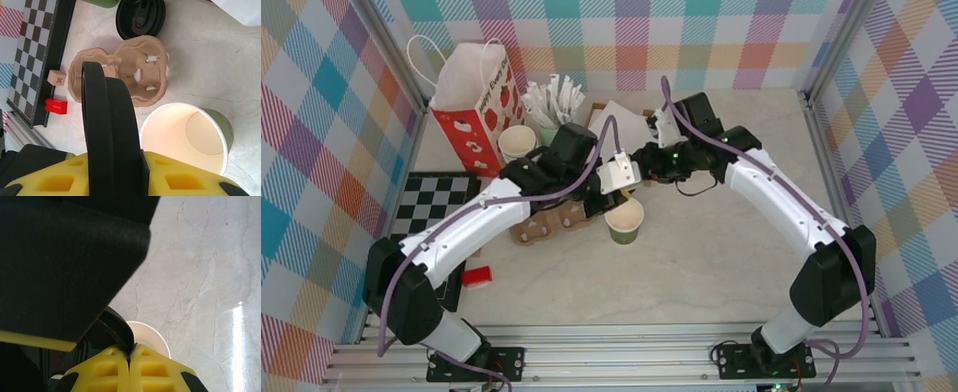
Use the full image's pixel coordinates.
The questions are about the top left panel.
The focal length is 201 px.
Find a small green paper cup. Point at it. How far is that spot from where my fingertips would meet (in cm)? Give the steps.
Where the fingertips would meet: at (119, 162), depth ≈ 9.3 cm
Small green paper cup: at (187, 139), depth ≈ 29.8 cm
Ahead = object depth − fingertip depth = 29.8 − 9.3 = 20.5 cm
Right of the fingertips ≈ 10.6 cm
Down from the fingertips ≈ 4.4 cm
Distance = √(ahead² + right² + down²) = √(20.5² + 10.6² + 4.4²) = 23.5 cm
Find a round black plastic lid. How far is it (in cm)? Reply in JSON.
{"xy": [139, 13], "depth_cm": 33.9}
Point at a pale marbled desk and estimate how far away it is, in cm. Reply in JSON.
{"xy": [240, 65], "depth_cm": 25.7}
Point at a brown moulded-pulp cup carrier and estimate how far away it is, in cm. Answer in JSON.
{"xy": [128, 65], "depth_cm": 35.2}
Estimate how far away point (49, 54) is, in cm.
48.2
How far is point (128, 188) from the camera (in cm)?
7.8
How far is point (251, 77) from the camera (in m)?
0.249
